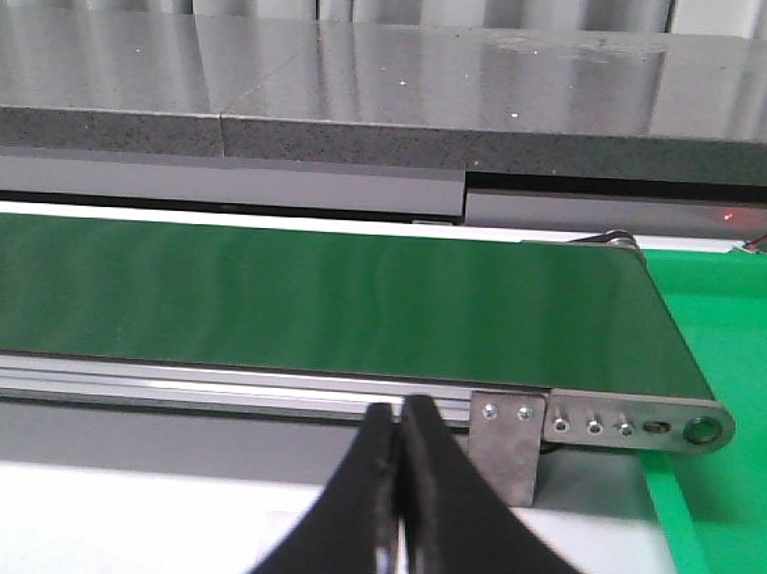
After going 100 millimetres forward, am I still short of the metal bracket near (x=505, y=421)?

yes

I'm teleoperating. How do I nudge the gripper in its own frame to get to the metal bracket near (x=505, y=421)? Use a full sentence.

Move the gripper 48 millimetres to the right, 94 millimetres down and 150 millimetres forward.

